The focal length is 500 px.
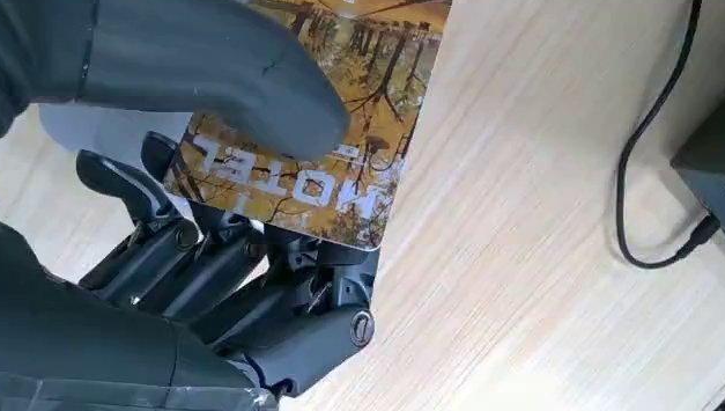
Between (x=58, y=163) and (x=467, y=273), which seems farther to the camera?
(x=467, y=273)

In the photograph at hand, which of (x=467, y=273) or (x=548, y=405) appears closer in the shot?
(x=467, y=273)

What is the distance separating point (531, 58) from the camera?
9.92 inches

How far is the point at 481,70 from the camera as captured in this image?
24.6cm

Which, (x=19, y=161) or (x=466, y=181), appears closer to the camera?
(x=19, y=161)

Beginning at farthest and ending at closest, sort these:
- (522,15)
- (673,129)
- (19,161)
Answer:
(673,129), (522,15), (19,161)

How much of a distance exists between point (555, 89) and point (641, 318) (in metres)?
0.209

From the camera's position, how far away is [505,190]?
0.280 m

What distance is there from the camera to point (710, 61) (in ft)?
0.978

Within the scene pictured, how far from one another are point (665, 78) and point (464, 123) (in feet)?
0.419

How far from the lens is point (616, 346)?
1.248ft

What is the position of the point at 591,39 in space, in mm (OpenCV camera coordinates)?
(115, -84, 260)

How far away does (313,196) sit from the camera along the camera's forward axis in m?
0.120

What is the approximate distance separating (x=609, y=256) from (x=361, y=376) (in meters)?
0.180

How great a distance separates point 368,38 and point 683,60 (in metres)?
0.236

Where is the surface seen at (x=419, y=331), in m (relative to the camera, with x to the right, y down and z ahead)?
(0.033, 0.074, 0.297)

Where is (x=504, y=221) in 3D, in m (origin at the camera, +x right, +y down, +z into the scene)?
(0.080, 0.009, 0.289)

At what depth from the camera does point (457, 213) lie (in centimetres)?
27.5

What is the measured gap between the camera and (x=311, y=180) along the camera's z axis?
120 mm

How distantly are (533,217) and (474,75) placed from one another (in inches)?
3.78

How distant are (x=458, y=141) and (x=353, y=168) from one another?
148mm

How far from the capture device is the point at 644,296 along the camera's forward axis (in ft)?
1.203

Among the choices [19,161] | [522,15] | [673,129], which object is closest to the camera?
[19,161]
